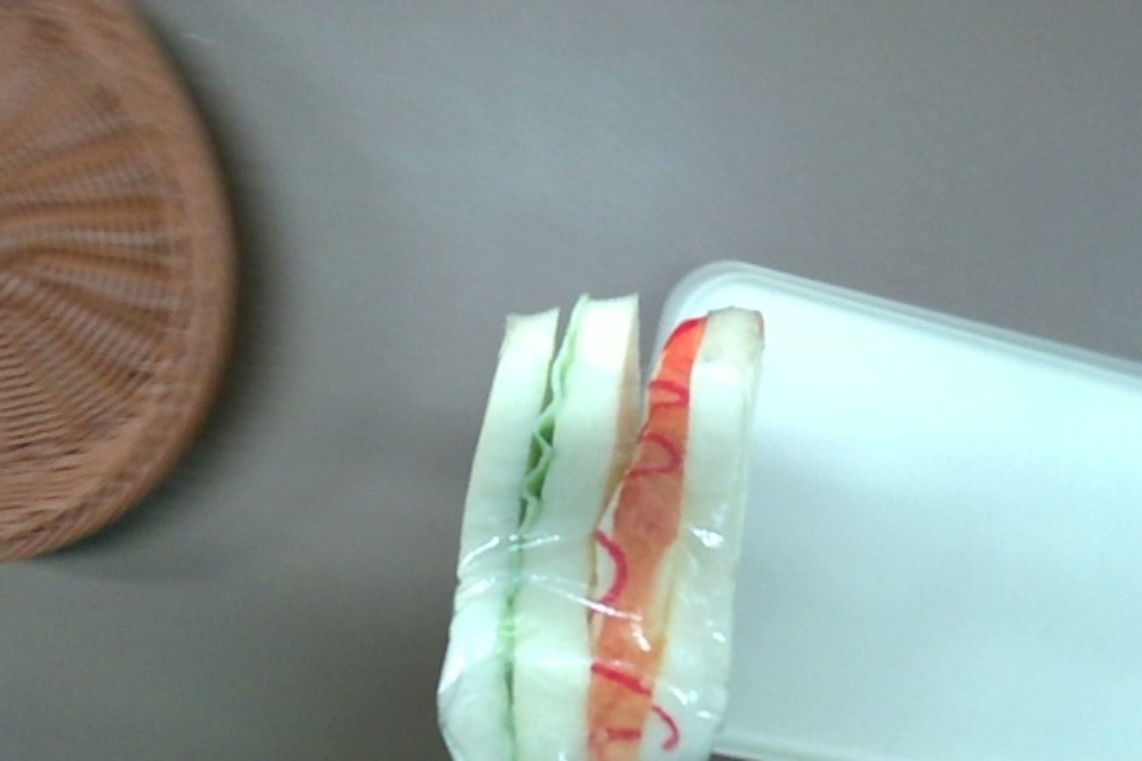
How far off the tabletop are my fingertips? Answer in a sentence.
The tips are 10.2 inches up.

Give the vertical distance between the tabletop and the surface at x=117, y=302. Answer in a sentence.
It's 0.6 inches up.

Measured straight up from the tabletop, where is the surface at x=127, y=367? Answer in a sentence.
It's 0.7 inches up.

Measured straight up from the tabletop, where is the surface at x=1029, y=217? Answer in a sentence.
Its height is 0.0 inches.

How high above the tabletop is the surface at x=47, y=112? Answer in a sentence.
It's 0.6 inches up.

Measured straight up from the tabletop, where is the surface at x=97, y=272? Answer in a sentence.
Its height is 0.6 inches.

